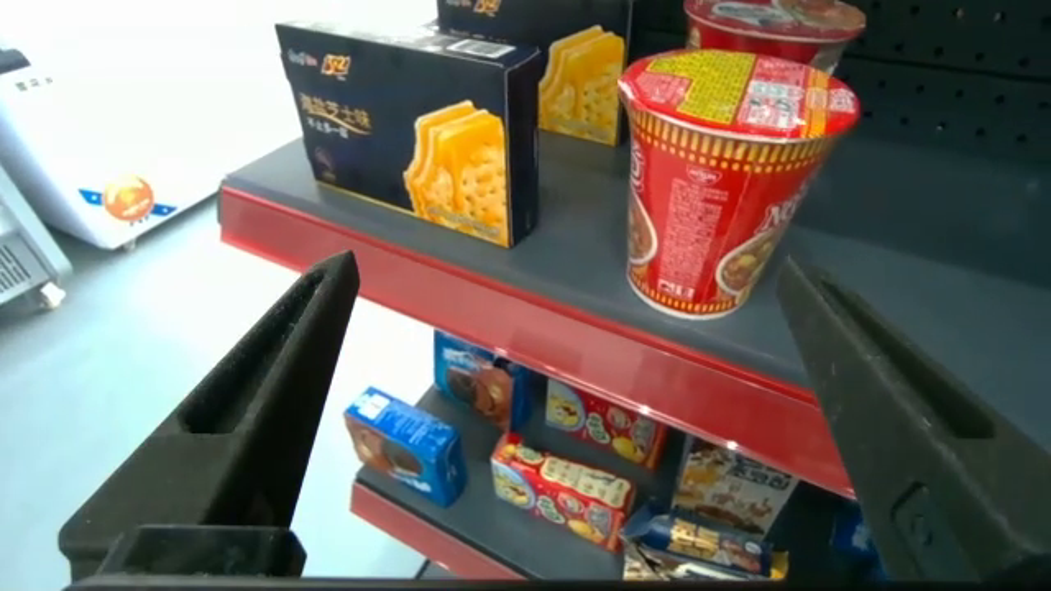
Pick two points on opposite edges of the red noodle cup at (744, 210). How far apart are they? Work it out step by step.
Actual size ~ 11.5 cm
Endpoints: (737, 53), (748, 296)
Apparent size = sqrt((748 - 737)**2 + (296 - 53)**2) = 243 px
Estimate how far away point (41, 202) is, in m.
1.901
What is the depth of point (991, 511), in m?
0.068
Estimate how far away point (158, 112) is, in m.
1.984
